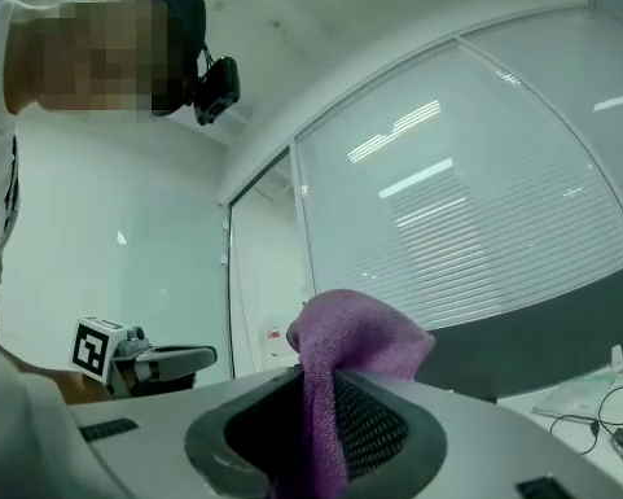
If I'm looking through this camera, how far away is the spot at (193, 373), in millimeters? 207 millimeters
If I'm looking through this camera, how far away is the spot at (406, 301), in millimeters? 627 millimeters
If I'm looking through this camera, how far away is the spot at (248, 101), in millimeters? 2004 millimeters
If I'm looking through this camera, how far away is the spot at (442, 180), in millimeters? 639 millimeters
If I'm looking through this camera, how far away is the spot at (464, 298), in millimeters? 505 millimeters
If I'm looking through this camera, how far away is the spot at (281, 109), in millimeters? 1587 millimeters
